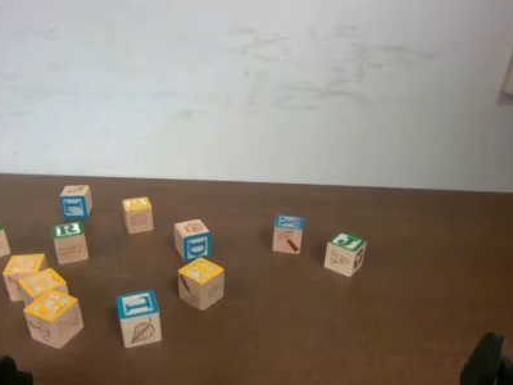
I need the width of the block at column 139, row 307.
roughly 2.9 cm
Along whichever side is longest, how long is the block at column 139, row 307?
roughly 4.1 cm
Give me the depth of the block at column 139, row 307.
roughly 32.8 cm
